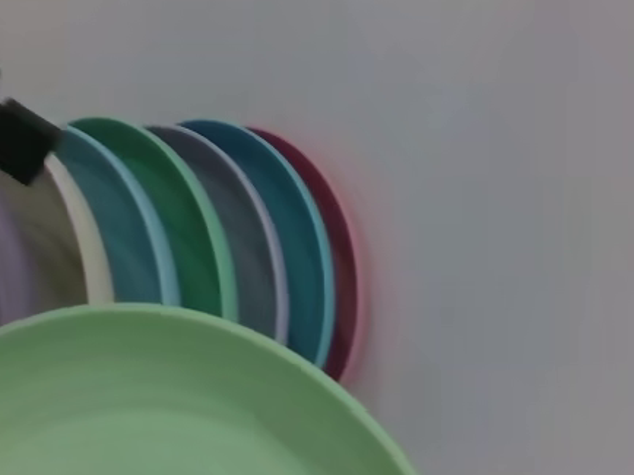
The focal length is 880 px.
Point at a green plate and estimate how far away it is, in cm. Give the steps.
Pixel: (184, 206)
Edges: (114, 120), (237, 317)
Size in pixels = √((237 − 114)² + (317 − 120)²) = 232 px
Physical size ≈ 10.9 cm
Distance from the camera = focal length × physical size / size in pixels = 880 × 10.9 / 232 = 41.3 cm
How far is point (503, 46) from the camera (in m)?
0.397
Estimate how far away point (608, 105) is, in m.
0.370
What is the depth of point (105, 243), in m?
0.383
